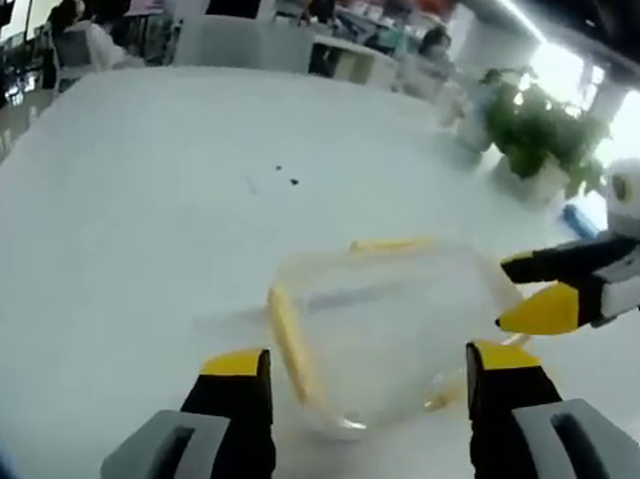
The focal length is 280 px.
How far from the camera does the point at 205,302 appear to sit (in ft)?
0.680

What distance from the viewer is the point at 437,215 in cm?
37.8

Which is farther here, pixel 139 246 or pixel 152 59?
pixel 152 59

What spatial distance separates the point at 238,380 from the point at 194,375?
0.099m

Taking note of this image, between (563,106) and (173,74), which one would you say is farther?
(173,74)

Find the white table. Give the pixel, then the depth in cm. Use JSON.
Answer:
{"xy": [134, 191], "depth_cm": 26.8}

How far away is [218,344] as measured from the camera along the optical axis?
7.32 inches

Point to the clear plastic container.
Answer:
[381,324]

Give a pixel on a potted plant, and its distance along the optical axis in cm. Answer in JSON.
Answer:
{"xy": [541, 131], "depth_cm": 43.2}

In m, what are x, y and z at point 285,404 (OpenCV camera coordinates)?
(-0.027, 0.110, 0.166)

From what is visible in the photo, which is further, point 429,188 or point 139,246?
point 429,188

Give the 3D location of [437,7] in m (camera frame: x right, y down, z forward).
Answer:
(2.080, -4.538, 3.792)

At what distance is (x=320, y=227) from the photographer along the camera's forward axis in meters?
0.301

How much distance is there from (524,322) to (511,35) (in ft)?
20.536

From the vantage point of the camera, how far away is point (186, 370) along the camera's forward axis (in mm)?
166

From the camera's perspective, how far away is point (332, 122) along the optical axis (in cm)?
53.4

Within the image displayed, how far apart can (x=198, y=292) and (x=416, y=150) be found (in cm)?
49.9

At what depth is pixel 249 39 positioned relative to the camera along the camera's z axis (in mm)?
682

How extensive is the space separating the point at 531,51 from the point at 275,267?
19.979ft

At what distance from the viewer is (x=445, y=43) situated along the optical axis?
1541 mm
